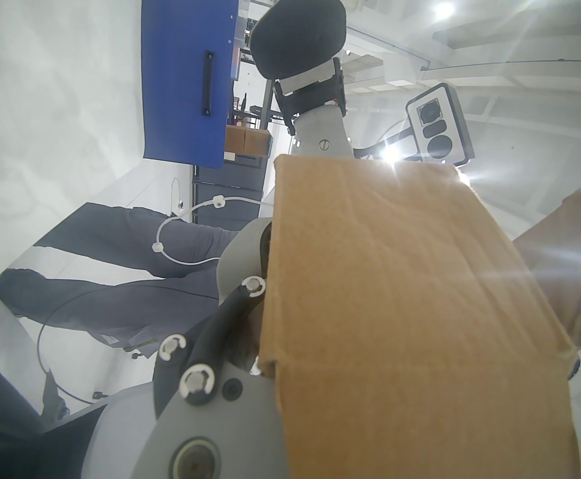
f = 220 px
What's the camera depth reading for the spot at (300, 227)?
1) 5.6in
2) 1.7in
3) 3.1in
3
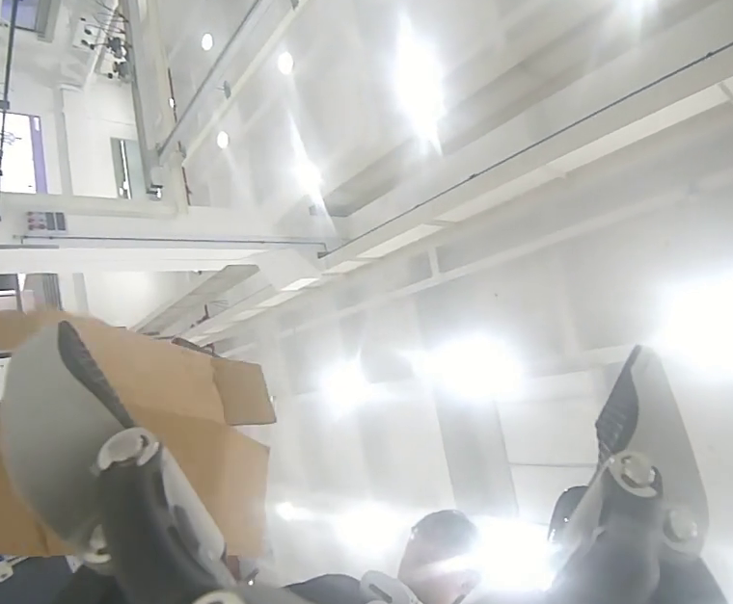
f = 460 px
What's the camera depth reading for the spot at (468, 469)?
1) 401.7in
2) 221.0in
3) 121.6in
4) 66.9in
2
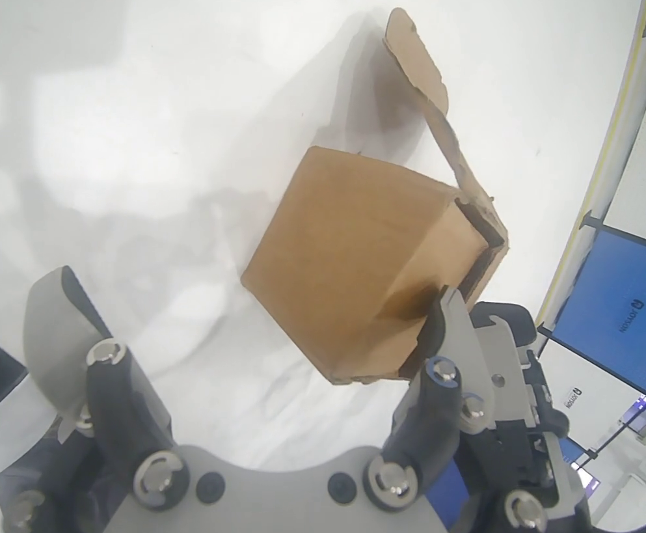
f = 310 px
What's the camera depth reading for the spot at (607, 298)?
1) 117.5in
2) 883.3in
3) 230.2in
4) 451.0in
1
